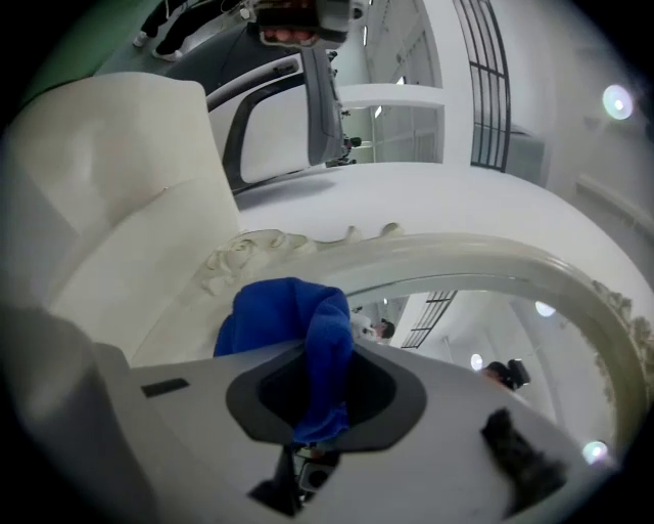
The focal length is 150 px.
- Determine whether the spot at pixel (316,393) is positioned farther from the camera than the spot at pixel (262,322). Reply YES or NO.
- NO
- Estimate depth: the spot at pixel (398,288).
- 17.2 cm
- Find the distance between the spot at pixel (214,279) and the camera.
- 17.9 cm
- What's the distance from my viewpoint to the spot at pixel (274,288)?
- 11.4 cm
- The spot at pixel (286,331) — depth?
- 10.4 cm
- How far back from the lens is the spot at pixel (462,238)?
- 16.0 cm
- In the actual world, the spot at pixel (316,393) is how far from the spot at pixel (214,279)?
- 18.6 cm
